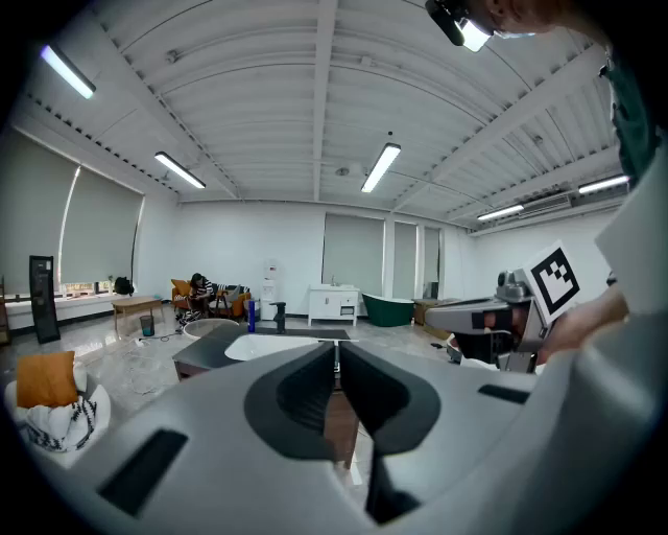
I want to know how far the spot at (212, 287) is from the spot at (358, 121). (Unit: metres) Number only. 3.991
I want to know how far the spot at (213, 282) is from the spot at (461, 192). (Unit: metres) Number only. 5.768
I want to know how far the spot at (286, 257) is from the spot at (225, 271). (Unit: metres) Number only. 1.474
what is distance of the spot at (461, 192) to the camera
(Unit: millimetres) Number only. 2504
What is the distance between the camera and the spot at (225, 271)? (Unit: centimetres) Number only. 320.9
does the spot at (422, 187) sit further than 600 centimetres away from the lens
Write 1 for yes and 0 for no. 0
